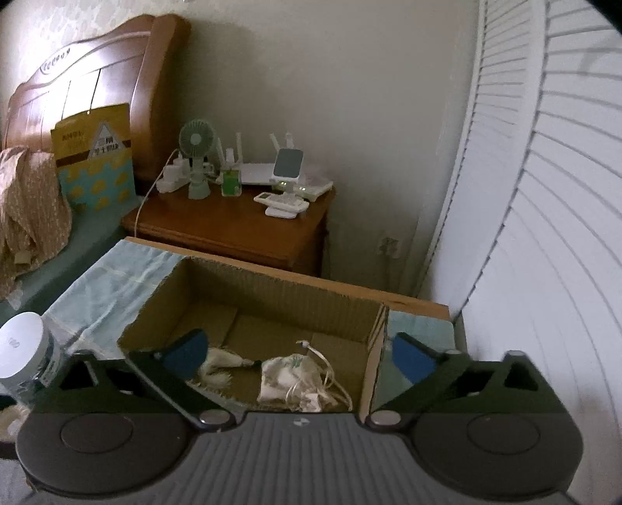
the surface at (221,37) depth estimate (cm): 66
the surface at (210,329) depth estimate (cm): 31
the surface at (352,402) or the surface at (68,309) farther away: surface at (68,309)
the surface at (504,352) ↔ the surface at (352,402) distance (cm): 16
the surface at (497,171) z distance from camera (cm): 39
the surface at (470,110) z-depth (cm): 56
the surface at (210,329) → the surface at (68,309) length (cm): 24
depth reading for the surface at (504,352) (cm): 23
